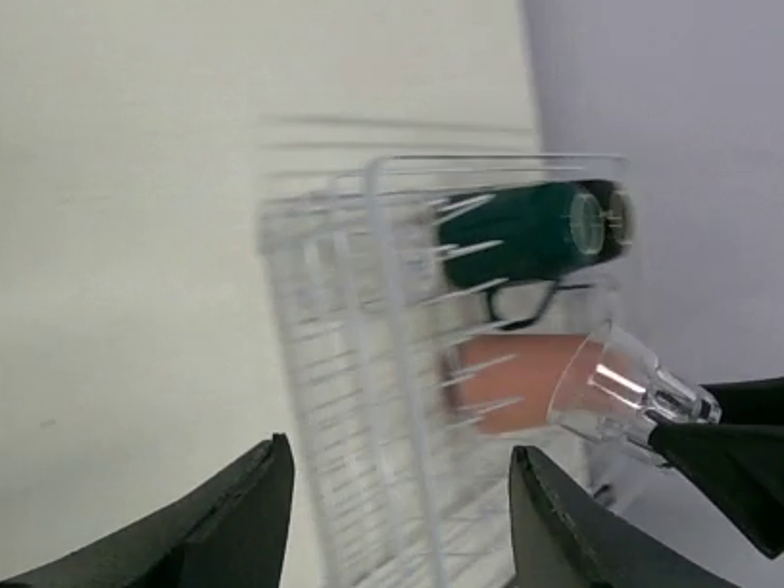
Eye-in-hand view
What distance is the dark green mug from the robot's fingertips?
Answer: 44.1 cm
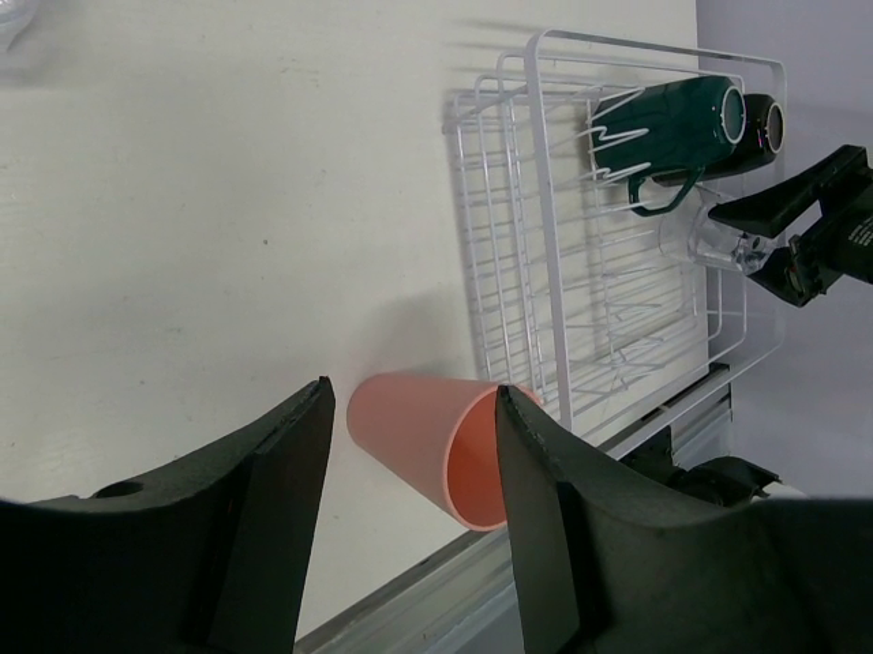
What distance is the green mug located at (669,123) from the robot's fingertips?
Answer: 41.7 cm
